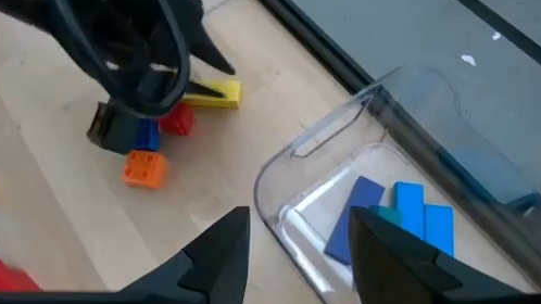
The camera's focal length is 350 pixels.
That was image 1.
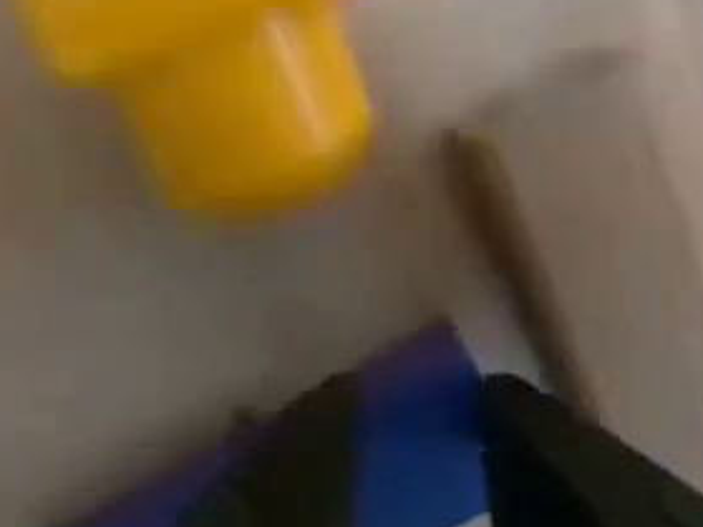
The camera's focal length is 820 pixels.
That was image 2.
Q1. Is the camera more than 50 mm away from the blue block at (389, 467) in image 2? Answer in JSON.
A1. {"estimate": true}

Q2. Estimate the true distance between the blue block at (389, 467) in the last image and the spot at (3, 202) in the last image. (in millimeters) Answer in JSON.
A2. {"estimate_mm": 64}

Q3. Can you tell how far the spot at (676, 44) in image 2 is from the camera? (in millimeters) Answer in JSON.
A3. {"estimate_mm": 113}

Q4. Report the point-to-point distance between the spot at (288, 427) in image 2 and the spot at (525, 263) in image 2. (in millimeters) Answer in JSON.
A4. {"estimate_mm": 50}

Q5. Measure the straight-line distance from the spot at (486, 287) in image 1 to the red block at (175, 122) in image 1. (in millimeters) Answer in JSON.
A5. {"estimate_mm": 315}

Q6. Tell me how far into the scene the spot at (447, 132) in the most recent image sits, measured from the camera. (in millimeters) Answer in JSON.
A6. {"estimate_mm": 114}

